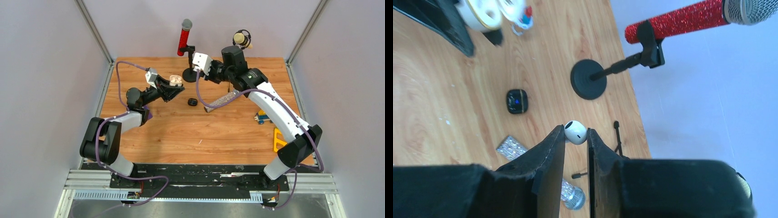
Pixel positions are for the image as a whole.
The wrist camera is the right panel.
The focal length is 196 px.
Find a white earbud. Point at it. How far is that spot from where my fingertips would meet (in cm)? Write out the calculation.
Where the fingertips would meet: pixel (575, 131), depth ≈ 14.9 cm
White earbud: pixel (575, 132), depth ≈ 14.2 cm
Forward = object depth − fingertip depth = 14.2 − 14.9 = -0.7 cm
Right of the fingertips ≈ 0.0 cm
Down from the fingertips ≈ 0.0 cm
Straight-line distance = √(forward² + right² + down²) = √((-0.7)² + 0.0² + 0.0²) = 0.7 cm
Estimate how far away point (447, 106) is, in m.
0.360
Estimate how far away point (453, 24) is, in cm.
14.0
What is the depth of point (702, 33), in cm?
42.4
